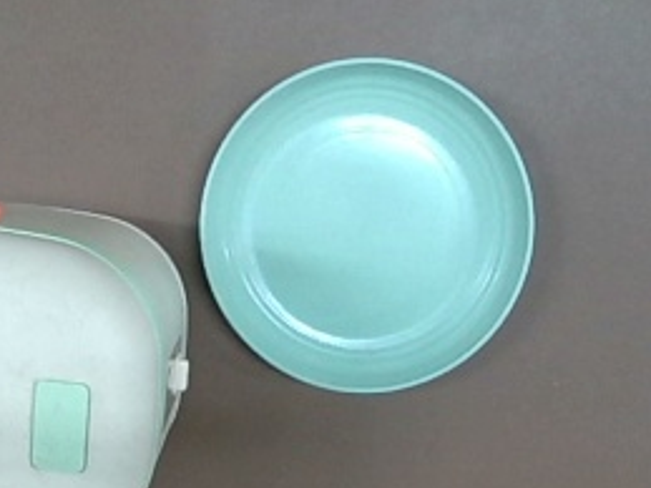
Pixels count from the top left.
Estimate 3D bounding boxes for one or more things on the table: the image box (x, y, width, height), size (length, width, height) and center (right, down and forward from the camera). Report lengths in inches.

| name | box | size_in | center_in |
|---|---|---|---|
| turquoise plate | [199, 58, 334, 334] | [7.6, 7.6, 0.7] | [1.0, -0.3, 23.7] |

